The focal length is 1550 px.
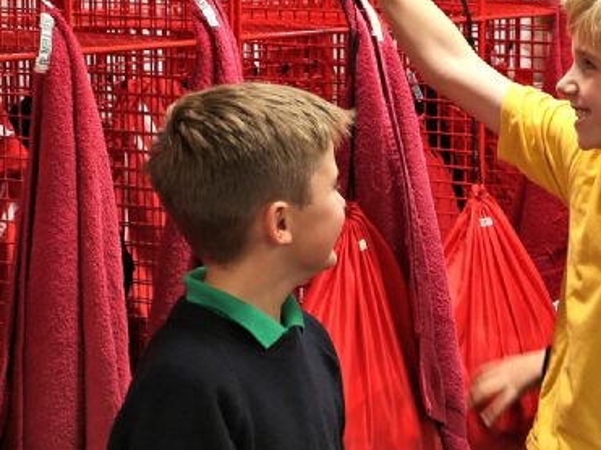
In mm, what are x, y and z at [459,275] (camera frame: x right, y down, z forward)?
(268, 86, 2628)

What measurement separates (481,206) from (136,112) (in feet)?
2.26

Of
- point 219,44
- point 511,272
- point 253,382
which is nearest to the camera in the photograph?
point 253,382

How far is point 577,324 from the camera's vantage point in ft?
7.20

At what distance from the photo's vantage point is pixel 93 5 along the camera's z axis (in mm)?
2440

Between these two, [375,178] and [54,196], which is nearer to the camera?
[54,196]

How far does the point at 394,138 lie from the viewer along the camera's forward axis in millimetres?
2348

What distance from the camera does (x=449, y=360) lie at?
2.39 metres

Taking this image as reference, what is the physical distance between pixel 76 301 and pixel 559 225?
129 centimetres

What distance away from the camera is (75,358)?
6.34 ft

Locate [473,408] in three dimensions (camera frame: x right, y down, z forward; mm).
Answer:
(278, 295, 2510)

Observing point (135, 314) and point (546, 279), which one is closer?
point (135, 314)

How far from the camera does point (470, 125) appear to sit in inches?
113

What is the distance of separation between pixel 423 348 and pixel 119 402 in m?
0.59

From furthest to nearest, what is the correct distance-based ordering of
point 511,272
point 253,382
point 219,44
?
point 511,272 → point 219,44 → point 253,382

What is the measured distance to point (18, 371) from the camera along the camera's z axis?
6.34 ft

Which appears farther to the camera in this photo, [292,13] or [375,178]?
[292,13]

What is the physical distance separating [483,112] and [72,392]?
2.69 ft

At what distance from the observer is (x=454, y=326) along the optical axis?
94.2 inches

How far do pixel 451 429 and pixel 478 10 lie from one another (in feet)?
2.85

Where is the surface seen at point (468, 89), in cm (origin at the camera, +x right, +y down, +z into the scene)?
(26, -21, 238)

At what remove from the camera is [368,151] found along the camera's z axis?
2337 mm

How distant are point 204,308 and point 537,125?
83 cm
